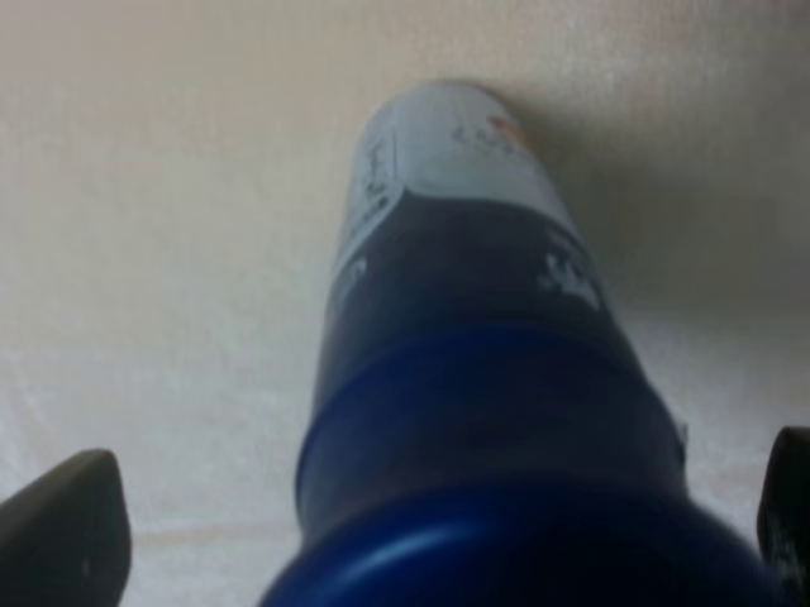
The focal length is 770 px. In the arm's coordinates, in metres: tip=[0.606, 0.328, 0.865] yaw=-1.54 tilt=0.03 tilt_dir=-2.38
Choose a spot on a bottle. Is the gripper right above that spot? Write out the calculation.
Bottle: at (468, 318)
Where the gripper would land: (413, 246)
Offset right in the picture ≈ 0.003 m
Offset up in the picture ≈ 0.041 m, ignoring height (the point only appears below the landing spot because of the viewpoint)
Picture right, in the arm's axes = (cos(yaw), sin(yaw)) = (cos(-1.54), sin(-1.54)) = (0.031, -1.000)
Picture up, in the arm's axes = (-sin(yaw), cos(yaw)) = (1.000, 0.031)
Move = offset right × picture right + offset up × picture up = 0.003 × (0.031, -1.000) + 0.041 × (1.000, 0.031) = (0.041, -0.002) m
Goal = tip + move = (0.606, 0.328) + (0.041, -0.002) = (0.647, 0.326) m
Length of the move = √(0.041² + (-0.002)²) = 0.041 m
Lined up (within 0.02 m)? 0.041 ≥ 0.02, so no
